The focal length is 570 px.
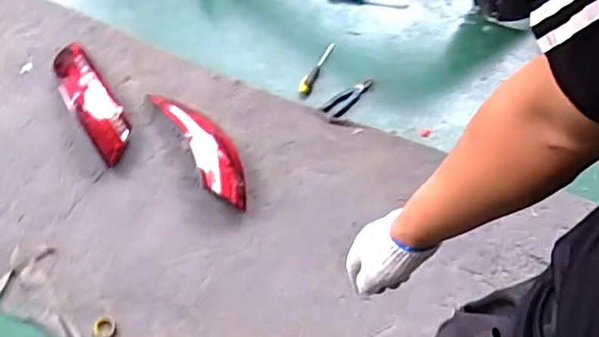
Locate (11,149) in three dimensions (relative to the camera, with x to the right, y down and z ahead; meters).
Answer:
(-0.784, -0.053, 1.552)

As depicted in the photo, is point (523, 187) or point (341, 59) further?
point (341, 59)

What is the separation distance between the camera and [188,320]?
1.39 meters

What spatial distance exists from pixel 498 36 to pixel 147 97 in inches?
42.88

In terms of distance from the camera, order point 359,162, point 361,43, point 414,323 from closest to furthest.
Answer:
point 414,323, point 359,162, point 361,43

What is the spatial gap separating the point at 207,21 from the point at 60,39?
1.459 ft

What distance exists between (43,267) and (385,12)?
1258mm

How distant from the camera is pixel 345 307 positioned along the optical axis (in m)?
1.41

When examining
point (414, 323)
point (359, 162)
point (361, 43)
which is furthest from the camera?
point (361, 43)

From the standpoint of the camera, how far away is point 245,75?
1.78 metres

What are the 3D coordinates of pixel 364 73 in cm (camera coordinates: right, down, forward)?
(20.0, -29.0, 174.1)

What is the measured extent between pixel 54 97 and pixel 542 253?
145.1cm

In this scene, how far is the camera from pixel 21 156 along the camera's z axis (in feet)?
5.11

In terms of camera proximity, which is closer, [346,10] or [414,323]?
[414,323]

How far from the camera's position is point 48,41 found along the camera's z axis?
5.802ft

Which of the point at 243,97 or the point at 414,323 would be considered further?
the point at 243,97

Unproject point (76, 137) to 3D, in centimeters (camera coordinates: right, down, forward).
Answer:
(-61.1, -8.6, 156.3)

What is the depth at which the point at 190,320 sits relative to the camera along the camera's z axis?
1390 millimetres

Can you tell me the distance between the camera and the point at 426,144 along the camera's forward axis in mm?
1633

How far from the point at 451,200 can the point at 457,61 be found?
129.8 centimetres

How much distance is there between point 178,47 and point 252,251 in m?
0.70

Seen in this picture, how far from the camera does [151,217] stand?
152.0 cm

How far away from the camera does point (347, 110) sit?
166.7cm
